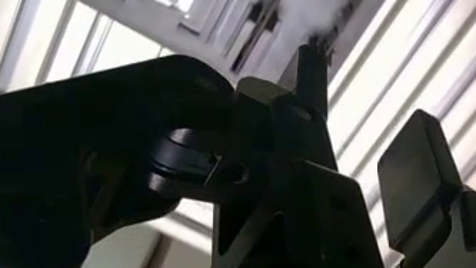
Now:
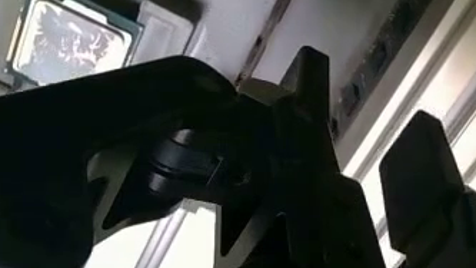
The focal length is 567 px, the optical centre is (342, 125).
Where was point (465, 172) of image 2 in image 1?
[425, 74]
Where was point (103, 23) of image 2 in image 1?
out of view
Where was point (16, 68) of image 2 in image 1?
out of view
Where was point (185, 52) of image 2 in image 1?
out of view
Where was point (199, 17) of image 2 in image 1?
out of view
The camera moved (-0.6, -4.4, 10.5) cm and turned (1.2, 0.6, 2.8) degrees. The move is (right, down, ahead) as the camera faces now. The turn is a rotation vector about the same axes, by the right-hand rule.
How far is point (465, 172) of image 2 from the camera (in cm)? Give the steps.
Match in image 1: (425, 74)
Lens distortion: small
Corrected for the turn = (425, 74) rotated by (-1.2, -0.6, -2.8) degrees = (417, 82)
Shift in y = 82 − 172 = -90 px
Pixels from centre = 82 − 125 = -43 px
Depth = (focal length × move down − pixels from centre × move ahead) / shift = (567 × (-4.4) − (-43) × 10.5) / (-90) = (-2494.8 − (-451.5)) / (-90) = -2043.3 / (-90) = 22.7 cm
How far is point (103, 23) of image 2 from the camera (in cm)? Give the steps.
Match in image 1: out of view, so can't triangulate
Depth by eye ≈ 18.1 cm
